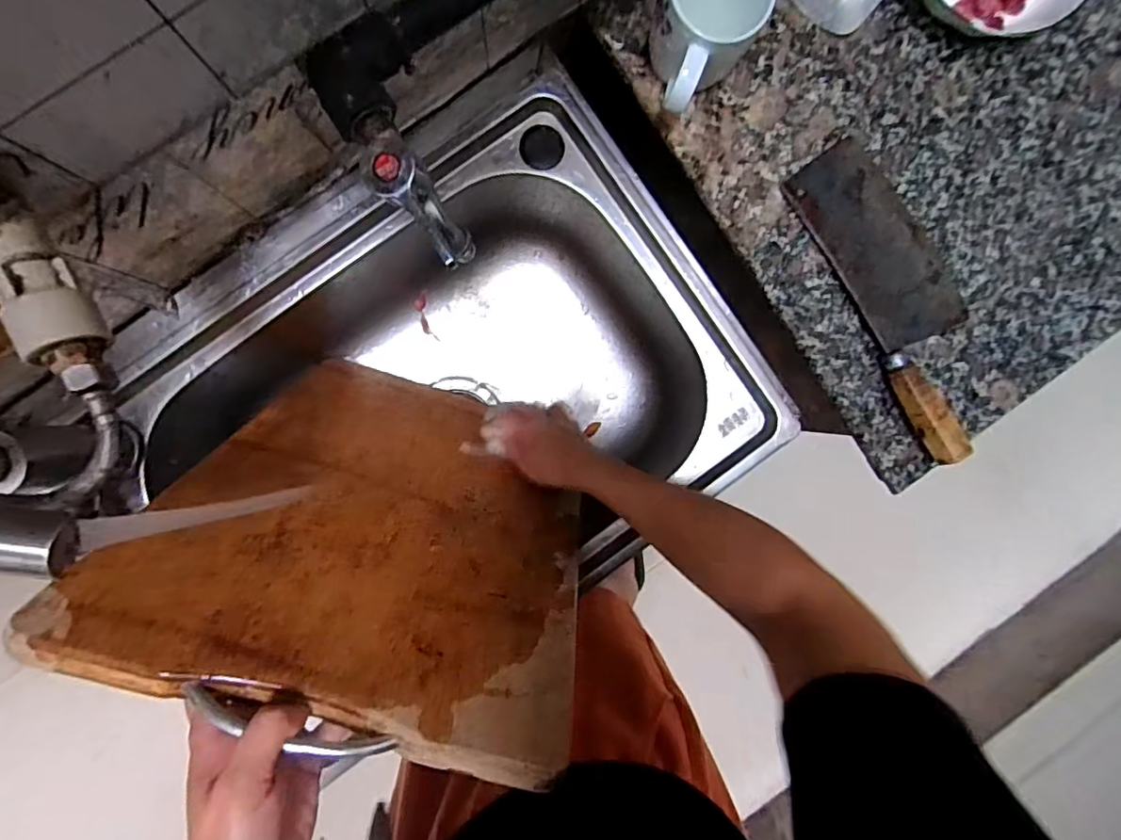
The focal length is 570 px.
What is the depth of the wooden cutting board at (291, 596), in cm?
46.3
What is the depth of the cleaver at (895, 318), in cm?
48.2
